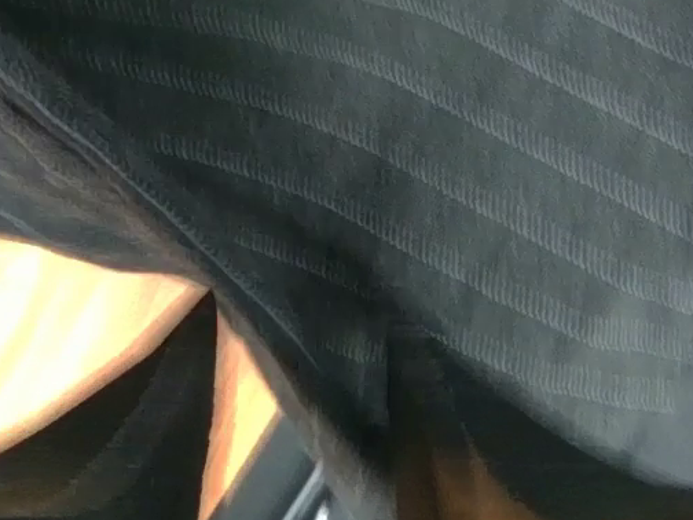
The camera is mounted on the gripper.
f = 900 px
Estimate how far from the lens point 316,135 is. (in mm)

roughly 199 mm

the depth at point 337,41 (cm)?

roughly 18.9 cm

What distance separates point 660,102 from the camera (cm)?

roughly 19.8 cm

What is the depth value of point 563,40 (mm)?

roughly 192 mm

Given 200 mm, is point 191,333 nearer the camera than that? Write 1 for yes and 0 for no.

1

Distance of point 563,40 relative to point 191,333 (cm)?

roughly 11.6 cm

